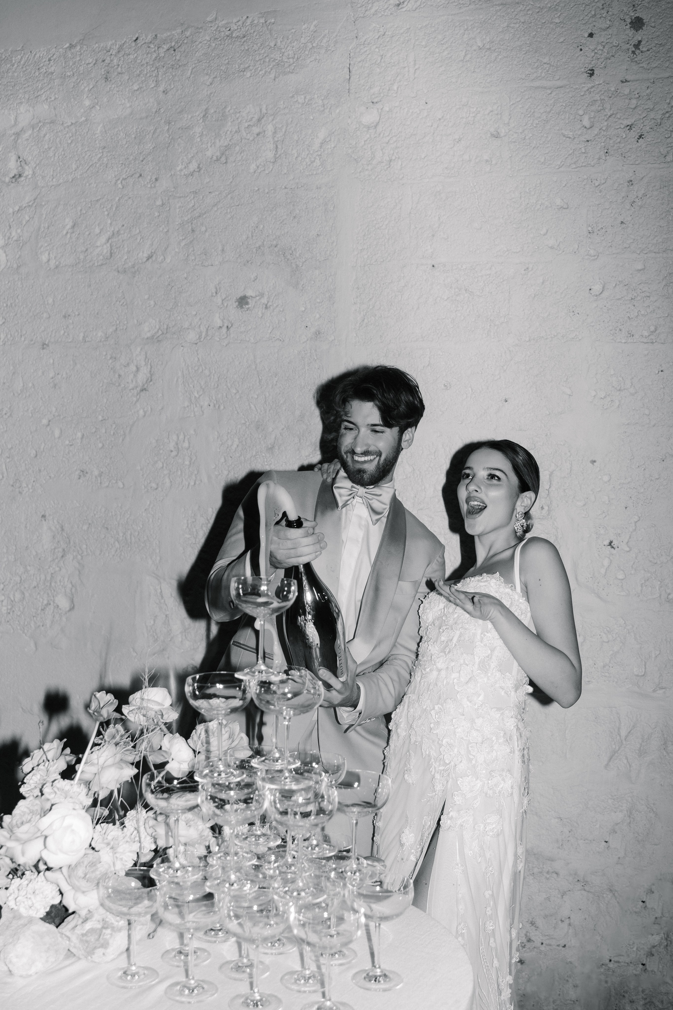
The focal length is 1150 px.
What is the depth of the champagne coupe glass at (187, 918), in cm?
165.5
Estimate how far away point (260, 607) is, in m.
1.701
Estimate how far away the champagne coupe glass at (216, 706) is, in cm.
172.6
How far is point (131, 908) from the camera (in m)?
1.649
